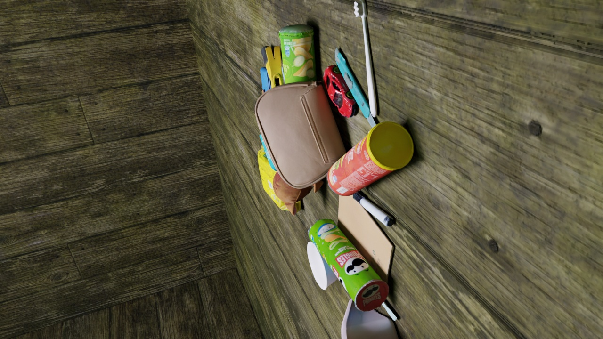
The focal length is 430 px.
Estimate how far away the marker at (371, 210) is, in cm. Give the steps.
Edge pixels: (353, 193), (392, 224)
Actual size across the view ≈ 9.1 cm
Apparent size = √((392 − 353)² + (224 − 193)²) = 50 px
Depth = focal length × actual size ÷ apparent size = 430 × 9.1 ÷ 50 = 78.3 cm
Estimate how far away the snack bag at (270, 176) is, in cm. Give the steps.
Edge pixels: (257, 152), (298, 210)
Actual size across the view ≈ 21.8 cm
Apparent size = √((298 − 257)² + (210 − 152)²) = 71 px
Depth = focal length × actual size ÷ apparent size = 430 × 21.8 ÷ 71 = 132.0 cm
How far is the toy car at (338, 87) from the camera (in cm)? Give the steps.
Edge pixels: (326, 67), (351, 116)
Actual size across the view ≈ 10.1 cm
Apparent size = √((351 − 326)² + (116 − 67)²) = 55 px
Depth = focal length × actual size ÷ apparent size = 430 × 10.1 ÷ 55 = 79.0 cm
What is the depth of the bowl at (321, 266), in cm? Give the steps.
Edge pixels: (307, 243), (333, 282)
Actual size across the view ≈ 11.4 cm
Apparent size = √((333 − 307)² + (282 − 243)²) = 47 px
Depth = focal length × actual size ÷ apparent size = 430 × 11.4 ÷ 47 = 104.3 cm
